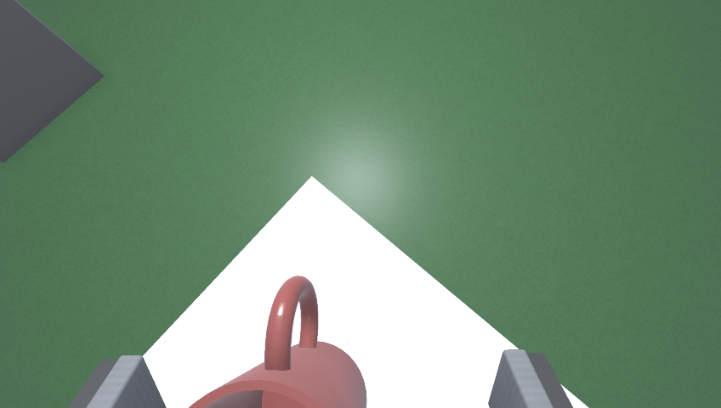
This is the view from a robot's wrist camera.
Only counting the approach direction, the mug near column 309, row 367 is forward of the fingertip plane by 2.7 cm.
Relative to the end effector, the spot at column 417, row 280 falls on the right.
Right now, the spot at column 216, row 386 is 15.0 cm from the gripper tips.
